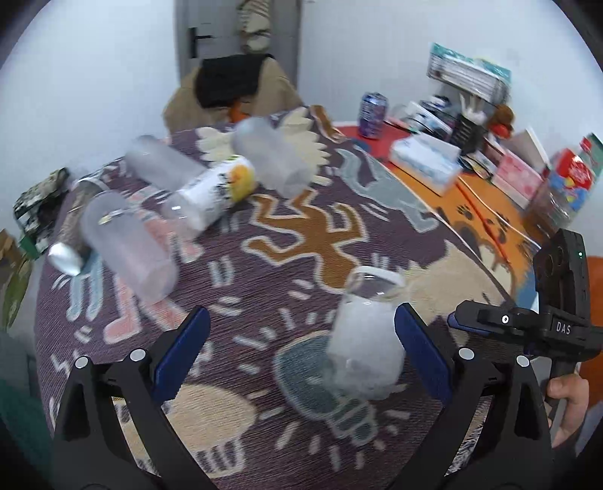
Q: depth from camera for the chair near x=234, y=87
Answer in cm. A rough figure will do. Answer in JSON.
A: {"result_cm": 75}
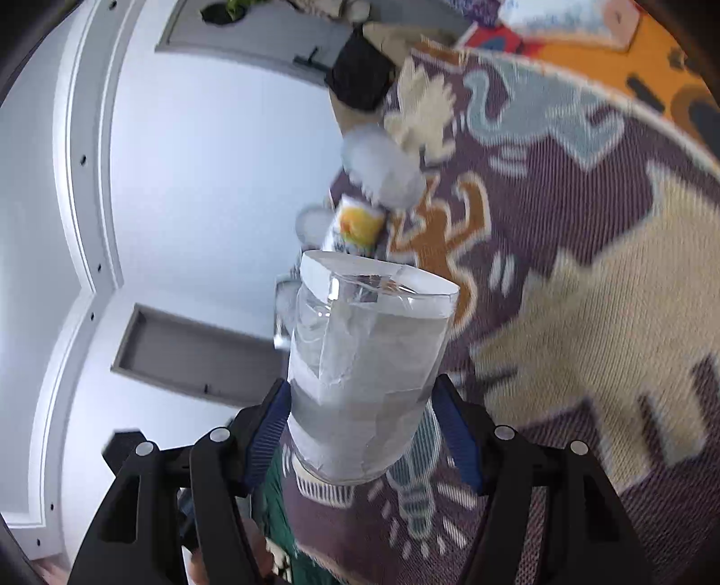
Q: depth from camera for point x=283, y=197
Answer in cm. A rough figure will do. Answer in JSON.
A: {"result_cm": 183}
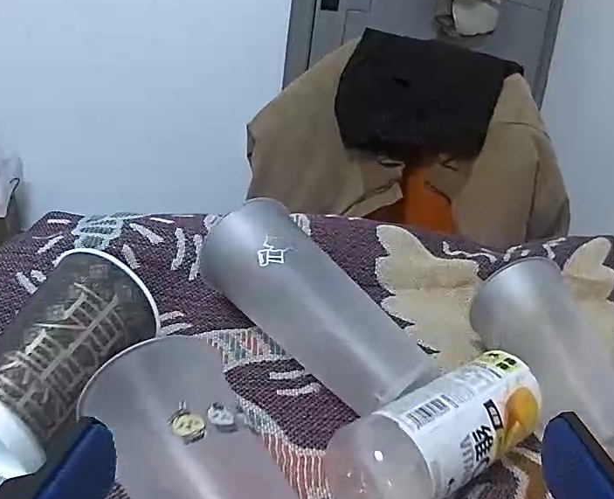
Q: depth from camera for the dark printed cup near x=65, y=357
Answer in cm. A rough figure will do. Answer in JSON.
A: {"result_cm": 27}
